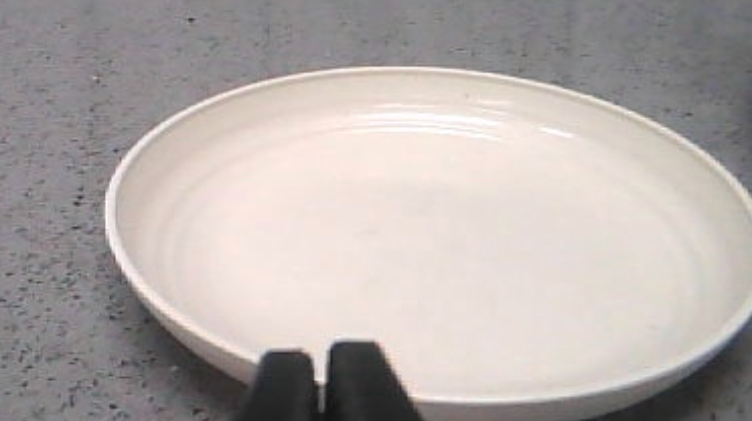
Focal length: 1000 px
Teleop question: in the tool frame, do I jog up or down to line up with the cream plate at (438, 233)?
down

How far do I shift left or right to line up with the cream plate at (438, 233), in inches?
right: 1.7 inches

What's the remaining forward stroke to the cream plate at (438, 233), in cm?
approx. 19.1 centimetres

